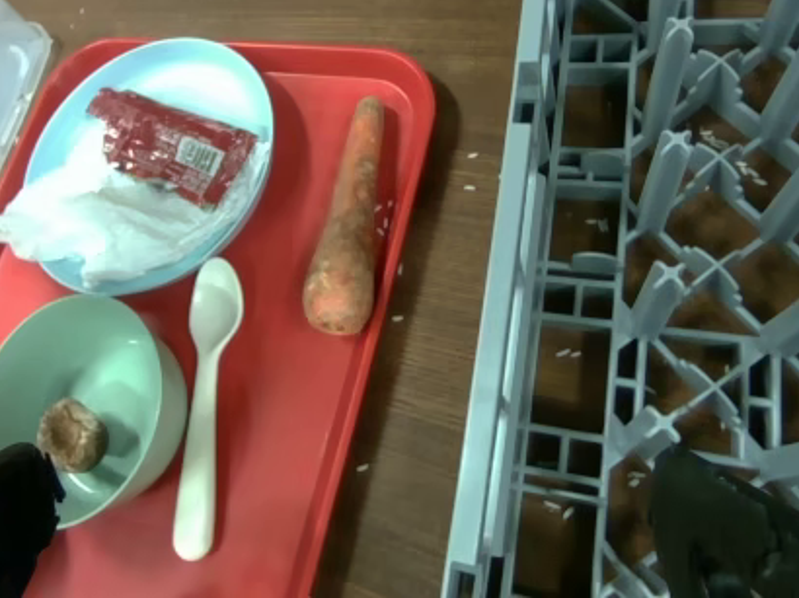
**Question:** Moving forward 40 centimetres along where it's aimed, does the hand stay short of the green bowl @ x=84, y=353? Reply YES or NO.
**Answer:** NO

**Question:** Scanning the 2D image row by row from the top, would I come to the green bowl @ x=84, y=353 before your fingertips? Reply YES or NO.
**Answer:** YES

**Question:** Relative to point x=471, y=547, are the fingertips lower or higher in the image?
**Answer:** higher

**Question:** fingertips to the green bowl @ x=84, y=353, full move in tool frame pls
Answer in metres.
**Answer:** left: 0.156 metres; down: 0.139 metres; forward: 0.236 metres

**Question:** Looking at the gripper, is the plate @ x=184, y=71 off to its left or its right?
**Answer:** left

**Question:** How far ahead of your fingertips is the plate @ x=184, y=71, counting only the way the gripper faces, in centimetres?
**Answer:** 37.8 centimetres

